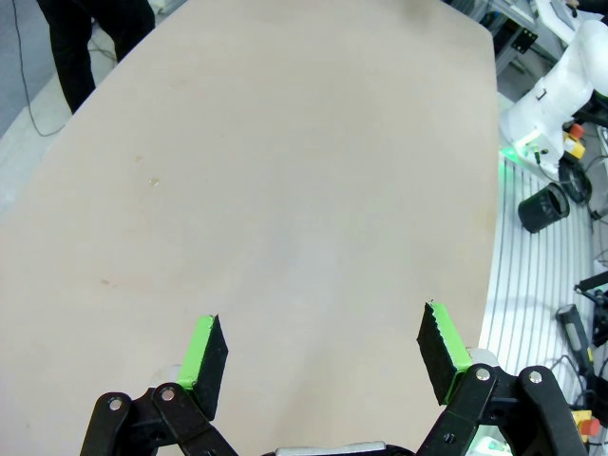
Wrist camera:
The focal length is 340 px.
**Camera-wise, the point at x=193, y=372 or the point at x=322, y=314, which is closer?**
the point at x=193, y=372

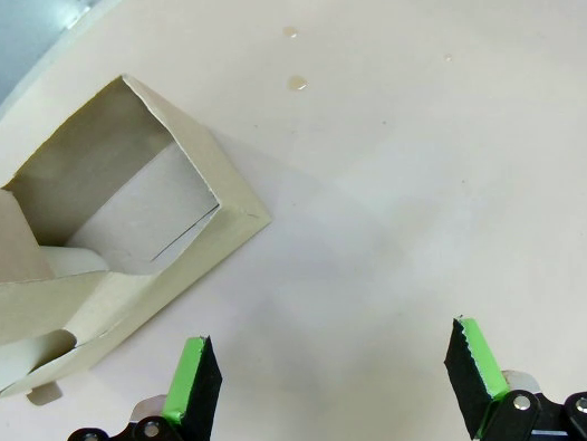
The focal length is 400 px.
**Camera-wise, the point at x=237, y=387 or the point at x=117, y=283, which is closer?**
the point at x=117, y=283

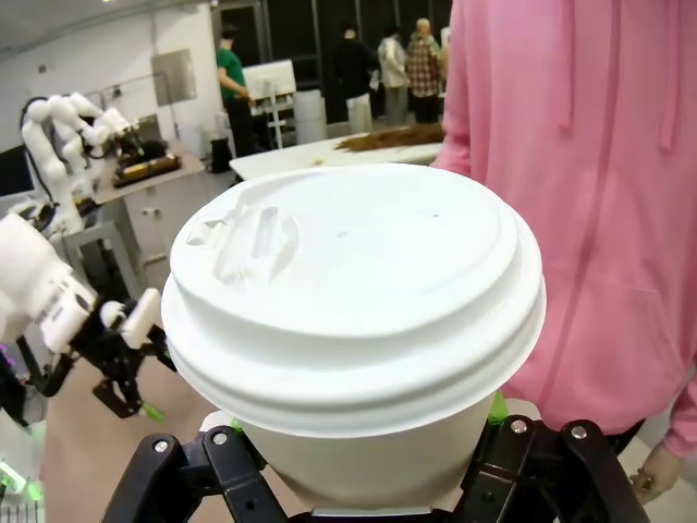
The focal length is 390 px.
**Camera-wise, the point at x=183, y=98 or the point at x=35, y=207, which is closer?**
the point at x=35, y=207

